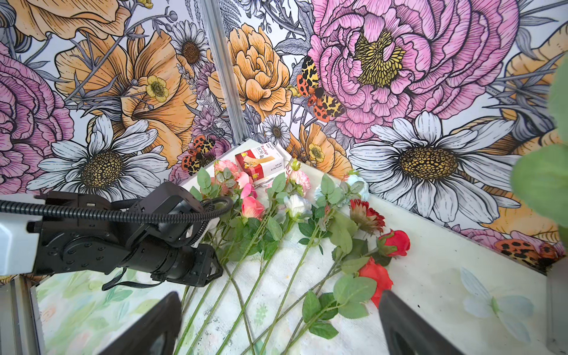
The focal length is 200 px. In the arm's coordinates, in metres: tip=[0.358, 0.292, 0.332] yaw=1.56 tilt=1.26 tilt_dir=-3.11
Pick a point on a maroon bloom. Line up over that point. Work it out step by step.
Maroon bloom: pixel (367, 217)
Where the gripper would land: below the picture
Gap right in the picture ≈ 0.162 m
Gap up in the picture ≈ 0.234 m
Picture right, in the arm's axes = (cos(yaw), sin(yaw)) = (cos(1.56), sin(1.56)) = (0.011, 1.000)
Picture up, in the arm's axes = (-sin(yaw), cos(yaw)) = (-1.000, 0.011)
Move = gap right × picture right + gap up × picture up = 0.162 × (0.011, 1.000) + 0.234 × (-1.000, 0.011) = (-0.232, 0.165) m
Target = tip + move = (0.358, 0.292) + (-0.232, 0.165) = (0.126, 0.457) m
Distance to move = √((-0.232)² + 0.165²) = 0.285 m
Lined up before the move (within 0.02 m)? 0.285 ≥ 0.02, so no
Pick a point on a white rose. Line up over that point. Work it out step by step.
White rose: pixel (296, 203)
Where the gripper would land: below the picture
Gap right in the picture ≈ 0.011 m
Gap up in the picture ≈ 0.280 m
Picture right, in the arm's axes = (cos(yaw), sin(yaw)) = (cos(1.56), sin(1.56)) = (0.011, 1.000)
Picture up, in the arm's axes = (-sin(yaw), cos(yaw)) = (-1.000, 0.011)
Move = gap right × picture right + gap up × picture up = 0.011 × (0.011, 1.000) + 0.280 × (-1.000, 0.011) = (-0.280, 0.014) m
Target = tip + move = (0.358, 0.292) + (-0.280, 0.014) = (0.078, 0.306) m
Distance to move = √((-0.280)² + 0.014²) = 0.280 m
Lined up before the move (within 0.02 m)? 0.280 ≥ 0.02, so no
